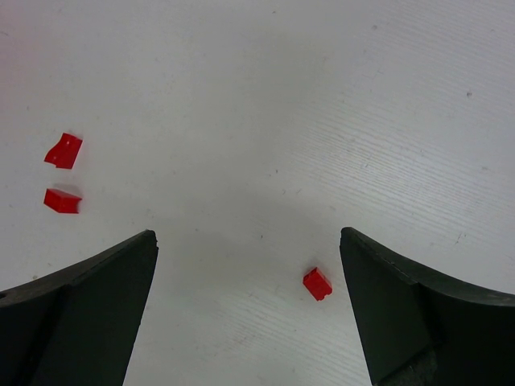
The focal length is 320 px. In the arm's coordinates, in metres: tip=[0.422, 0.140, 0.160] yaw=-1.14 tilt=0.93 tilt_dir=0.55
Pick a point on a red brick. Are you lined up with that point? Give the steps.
Red brick: pixel (317, 284)
Going straight down, the gripper lands at: (279, 223)
Offset right in the picture ≈ 0.032 m
Offset up in the picture ≈ -0.050 m
Picture right, in the arm's axes = (cos(yaw), sin(yaw)) = (cos(-1.14), sin(-1.14)) = (0.418, -0.909)
Picture up, in the arm's axes = (-sin(yaw), cos(yaw)) = (0.909, 0.418)
Move = offset right × picture right + offset up × picture up = 0.032 × (0.418, -0.909) + (-0.050) × (0.909, 0.418) = (-0.032, -0.050) m
New position = tip + move = (0.422, 0.140) + (-0.032, -0.050) = (0.390, 0.090) m
Length of the move = √((-0.032)² + (-0.050)²) = 0.059 m
Lined up (within 0.02 m)? 0.059 ≥ 0.02, so no
